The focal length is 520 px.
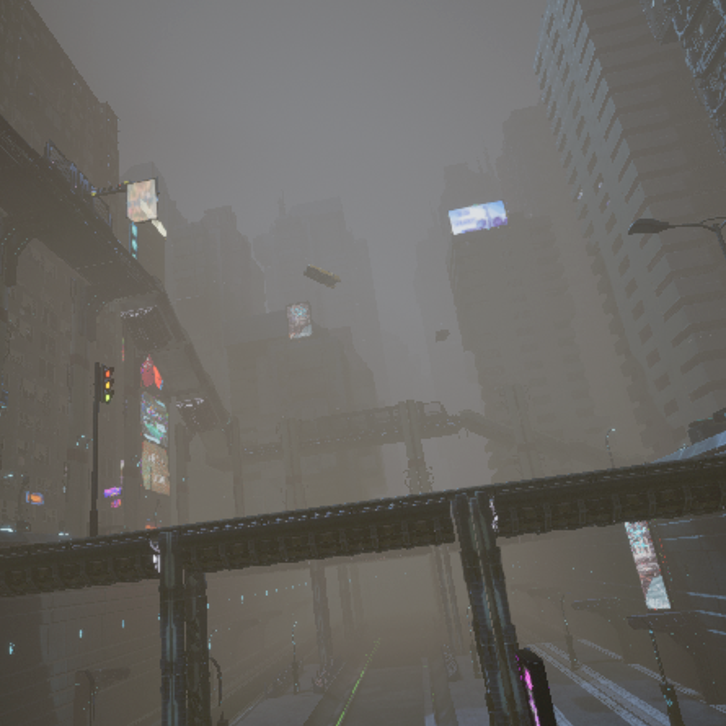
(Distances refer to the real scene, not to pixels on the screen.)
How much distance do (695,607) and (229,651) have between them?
49.8m

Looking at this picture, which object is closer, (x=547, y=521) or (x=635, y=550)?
(x=547, y=521)

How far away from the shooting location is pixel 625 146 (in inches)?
2475

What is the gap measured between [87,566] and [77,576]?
2.66 ft

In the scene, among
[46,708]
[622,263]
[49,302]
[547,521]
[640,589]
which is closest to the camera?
[547,521]

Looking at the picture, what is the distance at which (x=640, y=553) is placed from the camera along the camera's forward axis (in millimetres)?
36111

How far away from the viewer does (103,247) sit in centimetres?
4480

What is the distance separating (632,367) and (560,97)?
40.5m

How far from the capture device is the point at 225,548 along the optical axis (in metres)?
21.9

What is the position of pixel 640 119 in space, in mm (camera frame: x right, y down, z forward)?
(30527, -26524, 63324)

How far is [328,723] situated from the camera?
33.3 m

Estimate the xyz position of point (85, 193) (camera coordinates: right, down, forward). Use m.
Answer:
(-22.46, -13.39, 42.05)

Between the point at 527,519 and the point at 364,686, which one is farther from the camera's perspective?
the point at 364,686

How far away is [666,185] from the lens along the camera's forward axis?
197ft

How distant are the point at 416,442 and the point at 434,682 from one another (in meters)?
30.0

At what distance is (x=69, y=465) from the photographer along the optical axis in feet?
141

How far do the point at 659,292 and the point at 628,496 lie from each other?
151 ft

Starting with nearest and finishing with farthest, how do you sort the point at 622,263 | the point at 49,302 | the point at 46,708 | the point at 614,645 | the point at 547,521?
the point at 547,521, the point at 46,708, the point at 614,645, the point at 49,302, the point at 622,263

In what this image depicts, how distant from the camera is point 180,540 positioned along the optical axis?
21997 mm

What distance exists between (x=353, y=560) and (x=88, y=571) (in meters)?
36.2

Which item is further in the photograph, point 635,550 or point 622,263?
point 622,263

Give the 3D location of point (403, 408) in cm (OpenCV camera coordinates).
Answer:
(521, 656, 7046)

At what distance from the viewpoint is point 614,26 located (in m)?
68.9
